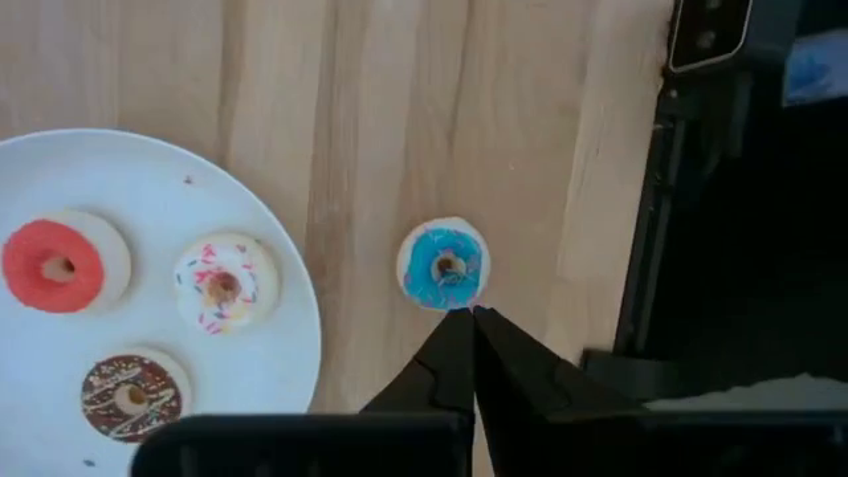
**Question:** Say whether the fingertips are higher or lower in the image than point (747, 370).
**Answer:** higher

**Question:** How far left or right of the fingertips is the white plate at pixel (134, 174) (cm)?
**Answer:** 15.0 left

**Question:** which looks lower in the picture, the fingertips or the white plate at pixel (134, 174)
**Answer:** the fingertips

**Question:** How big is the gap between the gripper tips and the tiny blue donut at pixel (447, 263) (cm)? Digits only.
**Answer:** 11.0

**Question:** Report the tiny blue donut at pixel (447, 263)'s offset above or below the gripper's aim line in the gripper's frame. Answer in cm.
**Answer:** 2.9 down

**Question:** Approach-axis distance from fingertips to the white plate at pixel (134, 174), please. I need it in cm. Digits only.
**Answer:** 10.4

